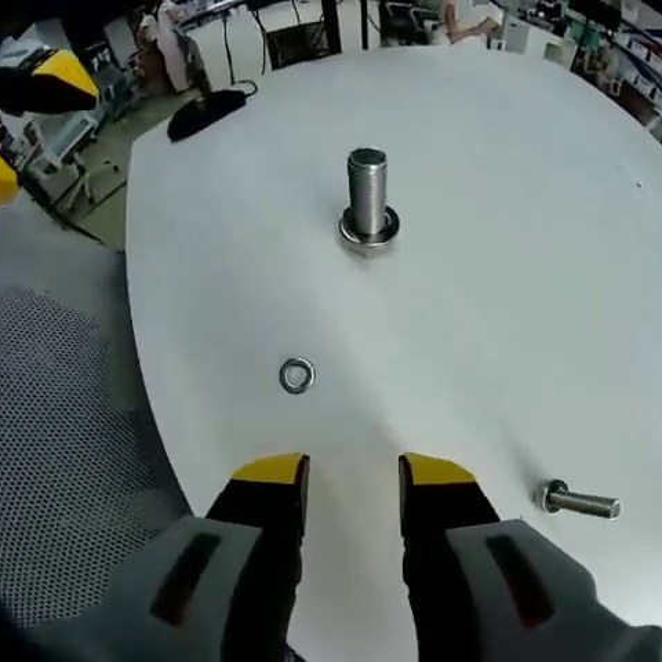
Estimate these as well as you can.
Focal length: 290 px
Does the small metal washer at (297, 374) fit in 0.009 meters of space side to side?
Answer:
no
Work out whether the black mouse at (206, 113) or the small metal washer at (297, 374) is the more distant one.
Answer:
The black mouse is the farther one.
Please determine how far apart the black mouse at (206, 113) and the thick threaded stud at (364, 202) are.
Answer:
~0.310 meters
